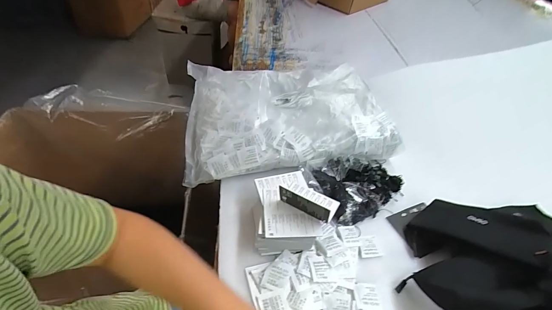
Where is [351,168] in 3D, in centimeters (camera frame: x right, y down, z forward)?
(15.2, 2.7, 59.0)

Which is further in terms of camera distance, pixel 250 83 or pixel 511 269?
pixel 250 83

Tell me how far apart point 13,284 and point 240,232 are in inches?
13.10

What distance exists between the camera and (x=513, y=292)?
0.396 metres

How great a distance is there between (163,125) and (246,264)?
659 mm

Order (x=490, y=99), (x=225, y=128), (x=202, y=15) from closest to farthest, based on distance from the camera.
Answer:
1. (x=225, y=128)
2. (x=490, y=99)
3. (x=202, y=15)

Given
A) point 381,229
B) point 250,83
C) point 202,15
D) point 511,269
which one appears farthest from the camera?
point 202,15

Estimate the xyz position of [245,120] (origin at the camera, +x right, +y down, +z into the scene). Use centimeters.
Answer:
(-6.3, -7.1, 61.0)

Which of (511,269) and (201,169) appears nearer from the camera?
(511,269)

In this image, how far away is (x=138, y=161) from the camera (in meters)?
1.184

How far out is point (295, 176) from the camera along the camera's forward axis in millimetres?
547

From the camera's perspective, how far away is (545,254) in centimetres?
40.0

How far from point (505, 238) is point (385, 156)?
26.8cm

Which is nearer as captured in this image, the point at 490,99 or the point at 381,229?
the point at 381,229

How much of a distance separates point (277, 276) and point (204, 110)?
40.0cm

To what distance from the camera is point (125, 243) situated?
363 millimetres

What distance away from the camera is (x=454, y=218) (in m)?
0.508

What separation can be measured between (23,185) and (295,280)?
359 mm

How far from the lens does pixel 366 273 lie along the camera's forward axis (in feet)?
1.567

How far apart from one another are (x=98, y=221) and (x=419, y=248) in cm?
49.5

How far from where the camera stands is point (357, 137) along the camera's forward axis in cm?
62.5

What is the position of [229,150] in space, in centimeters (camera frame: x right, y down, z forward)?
(-9.1, -0.9, 58.2)

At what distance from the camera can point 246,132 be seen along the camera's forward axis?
594 millimetres
